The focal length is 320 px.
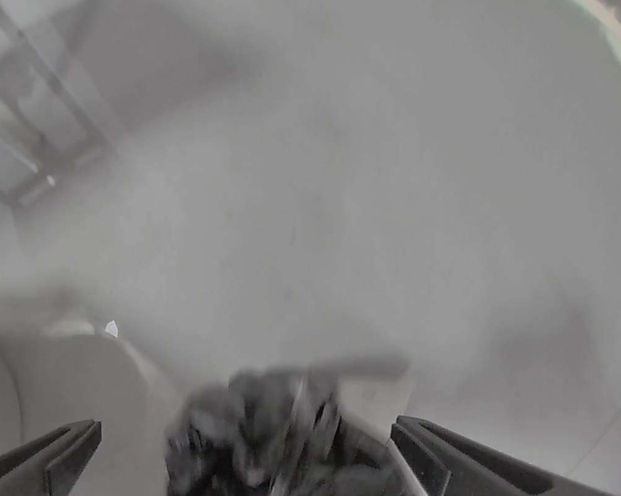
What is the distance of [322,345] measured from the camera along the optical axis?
0.817 feet

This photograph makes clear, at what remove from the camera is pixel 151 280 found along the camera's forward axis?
255 mm

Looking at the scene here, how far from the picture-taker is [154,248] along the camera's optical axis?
26.6 centimetres

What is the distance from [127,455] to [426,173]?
1.228 ft

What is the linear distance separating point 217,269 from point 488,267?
245 millimetres

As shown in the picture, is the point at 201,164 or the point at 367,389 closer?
the point at 367,389

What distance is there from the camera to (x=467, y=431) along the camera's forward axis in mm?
234

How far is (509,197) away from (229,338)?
1.001 feet

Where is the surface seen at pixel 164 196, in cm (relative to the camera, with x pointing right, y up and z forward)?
(-13.9, 5.1, 28.5)

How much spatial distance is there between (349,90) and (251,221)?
0.19 metres

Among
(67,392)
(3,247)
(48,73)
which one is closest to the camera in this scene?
(67,392)

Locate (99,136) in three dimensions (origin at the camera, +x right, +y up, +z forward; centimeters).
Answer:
(-23.8, 13.5, 30.8)

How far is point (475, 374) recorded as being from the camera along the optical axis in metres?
0.25

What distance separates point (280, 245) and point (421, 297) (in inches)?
5.02

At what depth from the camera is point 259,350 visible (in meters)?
0.24

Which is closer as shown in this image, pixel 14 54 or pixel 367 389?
pixel 367 389

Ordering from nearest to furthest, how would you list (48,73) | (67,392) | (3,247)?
(67,392), (3,247), (48,73)

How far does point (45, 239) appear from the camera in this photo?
0.854 ft

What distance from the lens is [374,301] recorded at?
0.27 metres

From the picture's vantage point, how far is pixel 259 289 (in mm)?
261

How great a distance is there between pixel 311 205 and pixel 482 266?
0.17 meters

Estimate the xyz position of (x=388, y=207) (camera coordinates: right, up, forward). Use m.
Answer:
(0.072, 0.037, 0.296)

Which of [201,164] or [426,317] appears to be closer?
[426,317]
